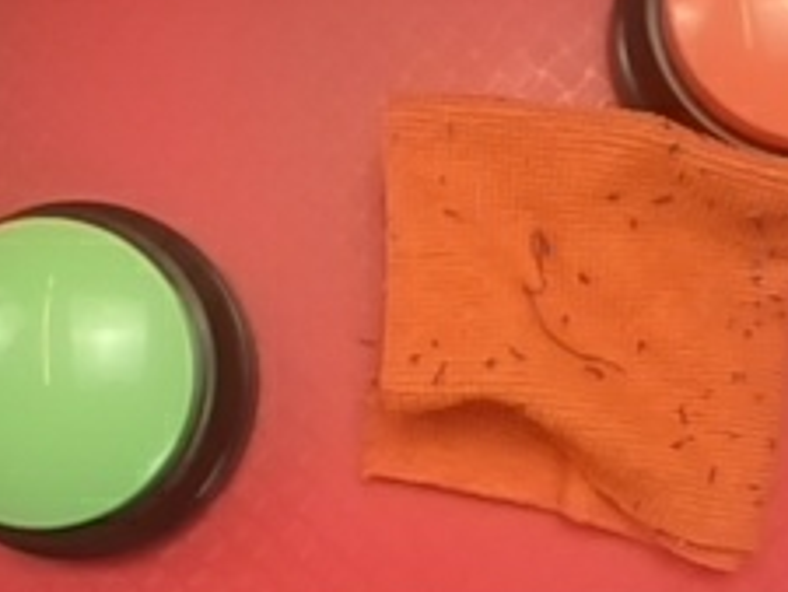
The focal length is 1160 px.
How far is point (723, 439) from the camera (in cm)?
27.3
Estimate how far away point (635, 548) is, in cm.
28.2
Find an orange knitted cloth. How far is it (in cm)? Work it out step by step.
Location: (593, 264)
Edge pixels: (540, 507), (615, 111)
Apparent size = √((615 - 540)² + (507 - 111)²) = 403 px
Physical size ≈ 9.4 cm
Depth = focal length · physical size / apparent size = 1160 · 9.4 / 403 = 27.1 cm
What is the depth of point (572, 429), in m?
0.265
